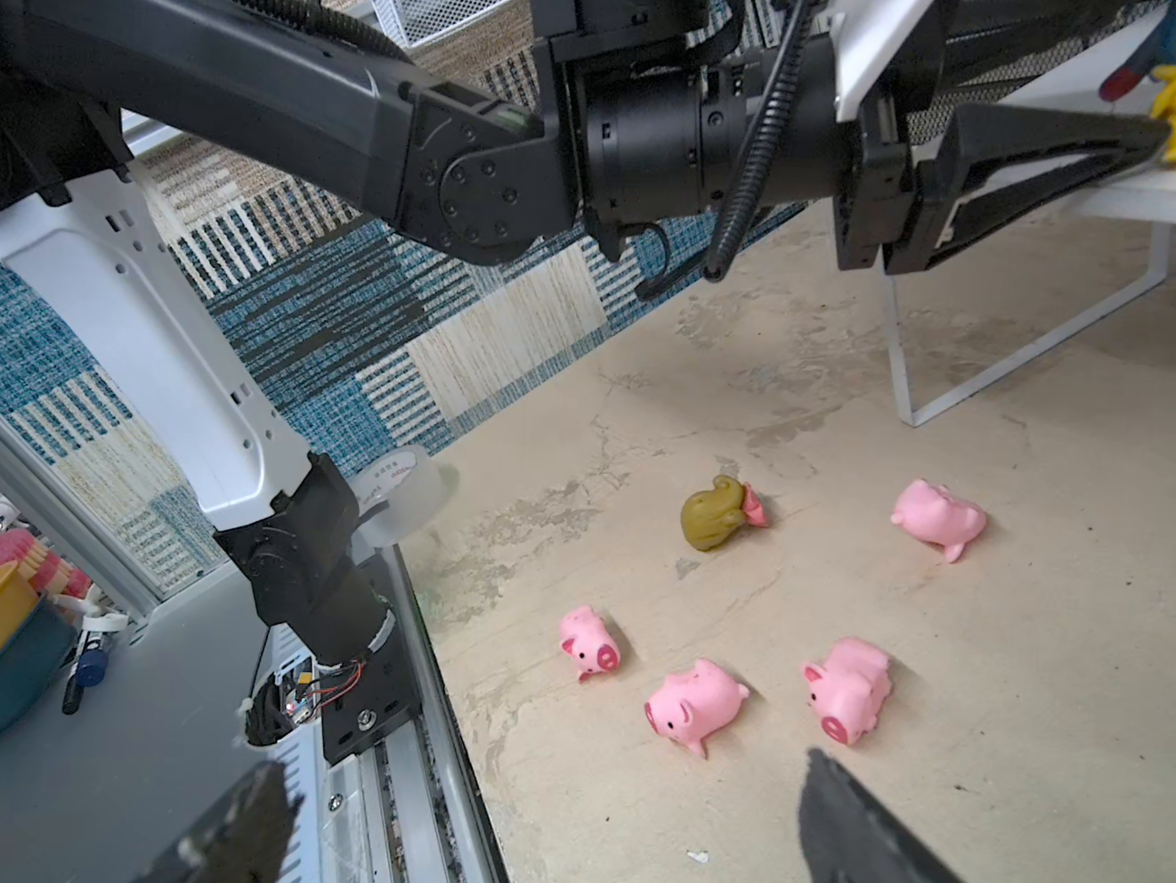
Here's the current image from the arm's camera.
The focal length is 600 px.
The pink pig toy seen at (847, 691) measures 4.0 cm across.
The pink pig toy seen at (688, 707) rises 2.9 cm from the table.
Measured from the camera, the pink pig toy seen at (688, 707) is 29.3 cm away.
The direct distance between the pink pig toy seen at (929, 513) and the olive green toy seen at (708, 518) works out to 12.2 cm.
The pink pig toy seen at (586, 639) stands 2.8 cm high.
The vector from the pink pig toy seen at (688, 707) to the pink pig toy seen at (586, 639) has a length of 7.8 cm.
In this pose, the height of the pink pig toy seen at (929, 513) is 3.8 cm.
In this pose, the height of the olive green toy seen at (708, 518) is 3.3 cm.
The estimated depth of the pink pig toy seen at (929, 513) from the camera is 31.2 cm.
